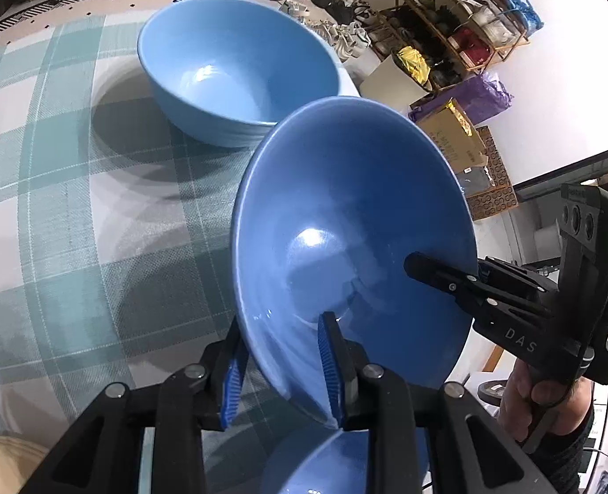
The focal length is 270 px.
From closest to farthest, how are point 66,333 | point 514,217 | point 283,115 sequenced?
point 66,333
point 283,115
point 514,217

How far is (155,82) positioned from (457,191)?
20.8 centimetres

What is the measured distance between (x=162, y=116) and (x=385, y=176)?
0.650ft

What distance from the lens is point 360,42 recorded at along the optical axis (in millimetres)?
1055

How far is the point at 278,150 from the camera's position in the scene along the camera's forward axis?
0.401 feet

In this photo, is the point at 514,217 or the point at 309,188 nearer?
the point at 309,188

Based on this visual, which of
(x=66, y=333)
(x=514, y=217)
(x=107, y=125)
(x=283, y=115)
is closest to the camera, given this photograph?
(x=66, y=333)

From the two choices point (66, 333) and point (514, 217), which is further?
point (514, 217)

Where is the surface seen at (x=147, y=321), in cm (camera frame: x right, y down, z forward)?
(-11.3, 5.4, 16.9)

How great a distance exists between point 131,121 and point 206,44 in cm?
10.3

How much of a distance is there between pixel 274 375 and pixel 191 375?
30 millimetres

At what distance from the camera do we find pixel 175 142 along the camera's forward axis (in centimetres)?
20.5

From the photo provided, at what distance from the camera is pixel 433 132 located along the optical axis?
109.1 centimetres

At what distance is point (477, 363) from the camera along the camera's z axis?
1216mm

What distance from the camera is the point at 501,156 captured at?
1.205 meters

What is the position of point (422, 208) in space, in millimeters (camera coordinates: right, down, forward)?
(87, -28, 184)

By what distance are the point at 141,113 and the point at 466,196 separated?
1.566m

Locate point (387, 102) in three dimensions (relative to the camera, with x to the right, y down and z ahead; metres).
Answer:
(0.366, -0.617, 1.011)

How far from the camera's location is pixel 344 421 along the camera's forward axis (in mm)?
68

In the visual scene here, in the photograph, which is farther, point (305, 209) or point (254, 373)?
point (254, 373)

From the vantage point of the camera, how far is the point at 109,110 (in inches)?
6.89

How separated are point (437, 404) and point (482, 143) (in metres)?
1.447

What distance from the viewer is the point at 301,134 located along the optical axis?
13.1 centimetres
